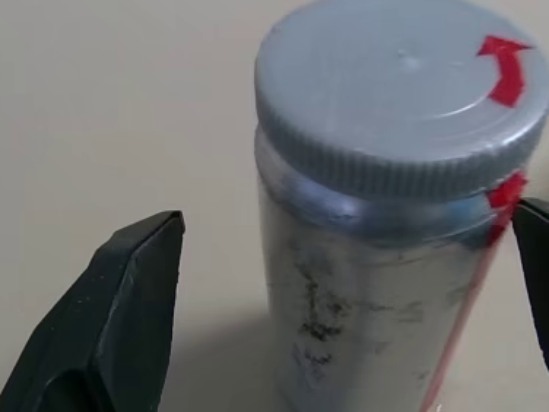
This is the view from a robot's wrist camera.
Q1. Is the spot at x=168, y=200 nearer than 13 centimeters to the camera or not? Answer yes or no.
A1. No

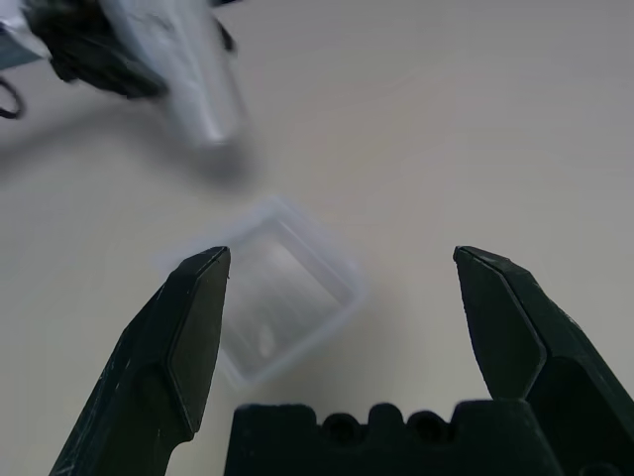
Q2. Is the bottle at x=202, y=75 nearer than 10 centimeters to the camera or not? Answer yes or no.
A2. No

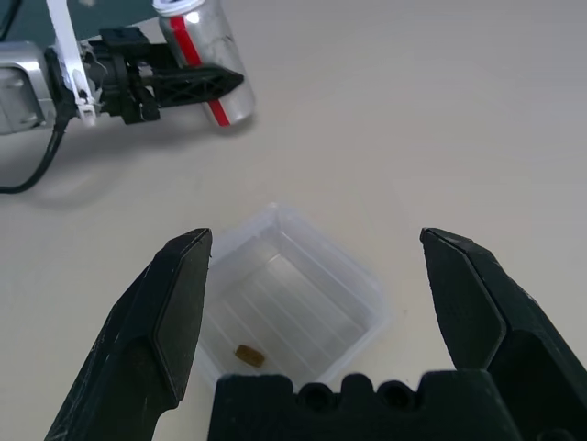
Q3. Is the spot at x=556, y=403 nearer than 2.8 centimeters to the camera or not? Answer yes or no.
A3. No

